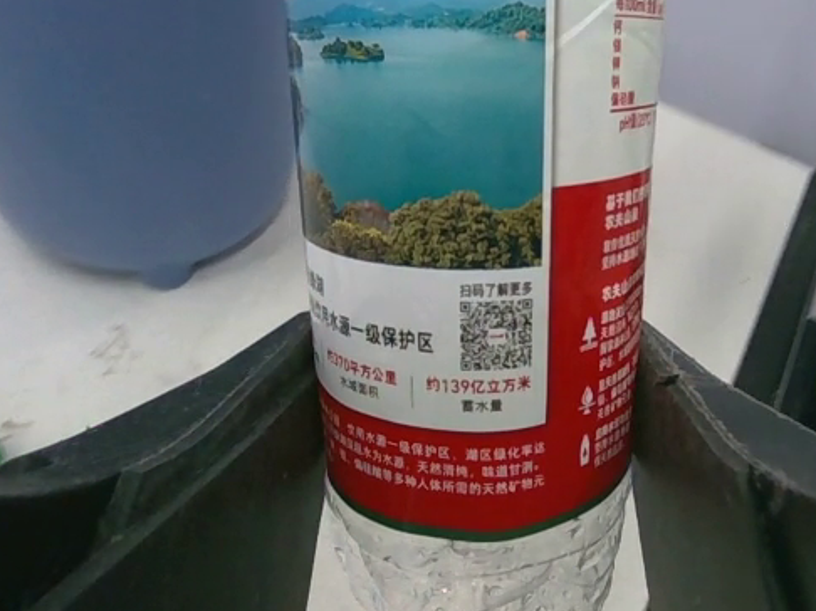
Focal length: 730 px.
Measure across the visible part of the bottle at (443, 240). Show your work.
Physical size ~ 4.9 cm
Endpoints: (306, 240), (643, 240)
Apparent size = 643 - 306 = 337 px
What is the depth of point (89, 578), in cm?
5.7
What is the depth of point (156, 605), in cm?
6.9
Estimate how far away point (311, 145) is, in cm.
9.9
